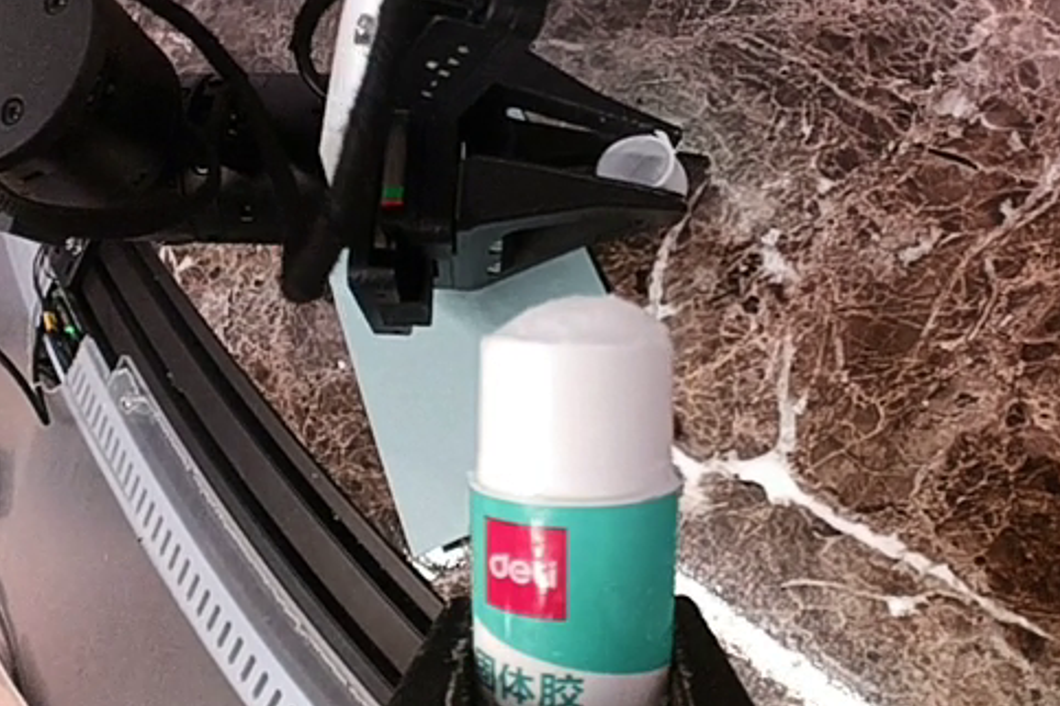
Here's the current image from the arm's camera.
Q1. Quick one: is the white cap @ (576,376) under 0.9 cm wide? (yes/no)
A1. No

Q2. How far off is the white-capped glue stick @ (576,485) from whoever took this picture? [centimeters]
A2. 7.1

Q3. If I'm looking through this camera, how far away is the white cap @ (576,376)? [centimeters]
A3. 7.3

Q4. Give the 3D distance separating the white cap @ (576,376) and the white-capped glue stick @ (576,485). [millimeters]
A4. 11

